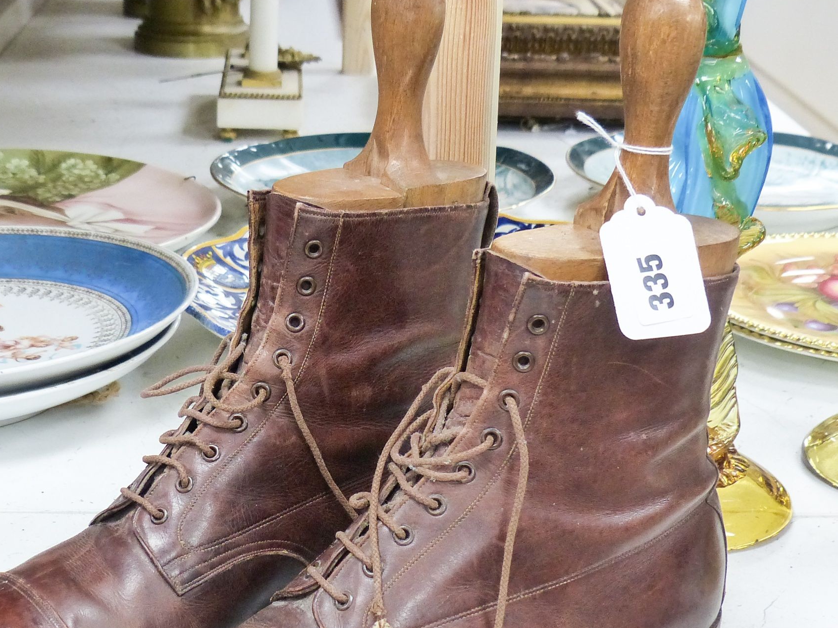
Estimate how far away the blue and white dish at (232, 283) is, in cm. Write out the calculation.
Opposite edges: (200, 323), (511, 216)
True size ~ 31.1 cm
Size in pixels = sqrt((511 - 200)**2 + (323 - 216)**2) = 329 px
Focal length ~ 1170 px
Depth = focal length * true size / size in pixels = 1170 * 31.1 / 329 = 110.6 cm
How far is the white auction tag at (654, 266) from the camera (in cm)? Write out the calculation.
Opposite edges: (637, 193), (668, 337)
True size ~ 6.6 cm
Size in pixels = sqrt((668 - 637)**2 + (337 - 193)**2) = 147 px
Depth = focal length * true size / size in pixels = 1170 * 6.6 / 147 = 52.5 cm
